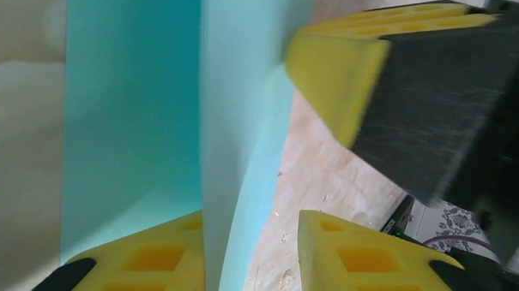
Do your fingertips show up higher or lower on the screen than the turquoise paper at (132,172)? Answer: lower
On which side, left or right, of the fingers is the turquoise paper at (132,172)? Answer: left
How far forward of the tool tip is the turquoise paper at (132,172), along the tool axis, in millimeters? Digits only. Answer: 9
